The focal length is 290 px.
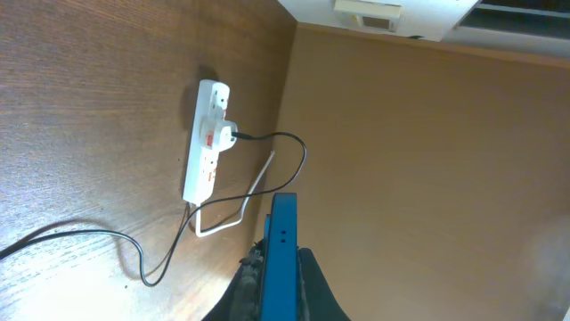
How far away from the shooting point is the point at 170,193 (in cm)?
45.9

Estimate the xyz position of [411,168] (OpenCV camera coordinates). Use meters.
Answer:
(0.326, 0.017, 0.744)

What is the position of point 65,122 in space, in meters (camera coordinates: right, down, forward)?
(-0.210, -0.037, 0.273)

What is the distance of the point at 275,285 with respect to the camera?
0.245ft

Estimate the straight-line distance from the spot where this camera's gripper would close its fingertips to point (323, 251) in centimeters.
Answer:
81.4

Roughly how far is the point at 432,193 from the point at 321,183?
0.29 meters

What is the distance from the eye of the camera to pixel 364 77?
0.76 metres

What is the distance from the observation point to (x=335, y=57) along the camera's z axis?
2.554 feet

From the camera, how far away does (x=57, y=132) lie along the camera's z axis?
268 mm

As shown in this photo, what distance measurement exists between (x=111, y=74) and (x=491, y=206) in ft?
2.66

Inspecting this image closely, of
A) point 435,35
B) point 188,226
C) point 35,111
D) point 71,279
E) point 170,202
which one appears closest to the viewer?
point 35,111

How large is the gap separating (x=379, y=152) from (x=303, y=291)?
2.442 feet

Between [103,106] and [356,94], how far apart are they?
2.012 ft

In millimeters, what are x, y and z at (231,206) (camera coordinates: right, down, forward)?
(-132, 110, 704)

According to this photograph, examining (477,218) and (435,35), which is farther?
(477,218)

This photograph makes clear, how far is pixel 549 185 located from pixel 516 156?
9.4 centimetres

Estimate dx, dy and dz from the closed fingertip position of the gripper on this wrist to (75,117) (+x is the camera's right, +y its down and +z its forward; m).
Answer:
(-0.205, -0.077, 0.185)

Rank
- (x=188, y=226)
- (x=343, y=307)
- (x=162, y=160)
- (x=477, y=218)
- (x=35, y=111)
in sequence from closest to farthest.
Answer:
(x=35, y=111) < (x=162, y=160) < (x=188, y=226) < (x=477, y=218) < (x=343, y=307)

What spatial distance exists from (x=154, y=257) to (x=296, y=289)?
461mm

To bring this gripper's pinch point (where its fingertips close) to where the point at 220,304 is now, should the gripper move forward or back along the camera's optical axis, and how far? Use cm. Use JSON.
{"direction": "back", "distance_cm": 3.5}

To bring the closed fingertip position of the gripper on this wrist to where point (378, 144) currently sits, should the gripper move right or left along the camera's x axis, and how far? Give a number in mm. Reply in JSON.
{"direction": "right", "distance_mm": 246}

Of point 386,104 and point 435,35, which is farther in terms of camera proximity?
point 386,104

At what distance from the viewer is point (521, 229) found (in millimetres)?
677

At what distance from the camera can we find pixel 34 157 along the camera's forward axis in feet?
0.84

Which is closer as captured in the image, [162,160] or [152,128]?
[152,128]

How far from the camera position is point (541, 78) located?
63.4 centimetres

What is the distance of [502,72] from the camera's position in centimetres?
65.7
